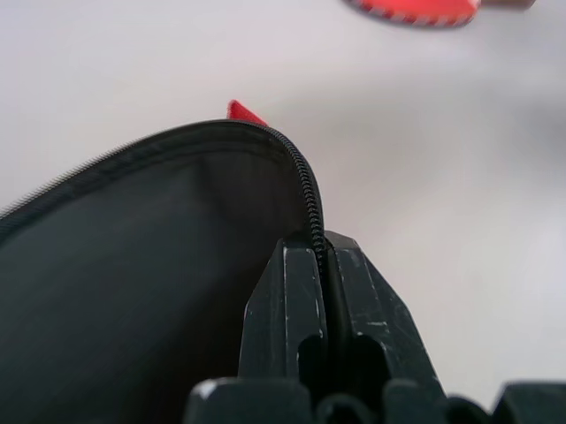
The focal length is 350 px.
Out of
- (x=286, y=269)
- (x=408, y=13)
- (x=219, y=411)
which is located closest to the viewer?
(x=219, y=411)

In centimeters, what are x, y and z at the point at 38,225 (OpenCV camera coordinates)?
(-12.9, 0.5, 18.2)

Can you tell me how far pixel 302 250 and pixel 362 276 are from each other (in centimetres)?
1.4

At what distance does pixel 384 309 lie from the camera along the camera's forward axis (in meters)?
0.065

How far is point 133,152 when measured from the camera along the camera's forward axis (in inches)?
7.36

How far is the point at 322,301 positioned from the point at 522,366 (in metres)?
0.157

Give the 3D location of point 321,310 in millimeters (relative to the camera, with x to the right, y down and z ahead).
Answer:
(7, 17, 64)

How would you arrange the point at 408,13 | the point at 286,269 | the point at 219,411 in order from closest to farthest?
the point at 219,411
the point at 286,269
the point at 408,13

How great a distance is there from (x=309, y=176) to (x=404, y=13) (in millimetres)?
345

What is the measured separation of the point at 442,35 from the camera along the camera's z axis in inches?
13.92

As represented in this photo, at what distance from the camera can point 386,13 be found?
1.177 ft

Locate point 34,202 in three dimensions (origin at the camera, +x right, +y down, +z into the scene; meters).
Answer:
(-0.133, -0.007, 0.184)

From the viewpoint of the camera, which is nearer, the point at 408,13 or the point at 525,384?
the point at 525,384

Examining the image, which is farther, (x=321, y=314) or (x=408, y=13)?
(x=408, y=13)

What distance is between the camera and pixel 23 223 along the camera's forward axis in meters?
0.182

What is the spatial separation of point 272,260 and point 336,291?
0.050 ft

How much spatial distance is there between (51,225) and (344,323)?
7.08 inches

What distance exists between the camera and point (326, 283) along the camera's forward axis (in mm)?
73

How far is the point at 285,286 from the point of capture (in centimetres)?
6.7

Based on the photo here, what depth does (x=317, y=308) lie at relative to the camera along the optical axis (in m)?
0.063

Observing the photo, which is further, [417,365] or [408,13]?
[408,13]

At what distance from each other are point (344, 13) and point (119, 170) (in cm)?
29.4

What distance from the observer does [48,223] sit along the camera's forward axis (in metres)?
0.183
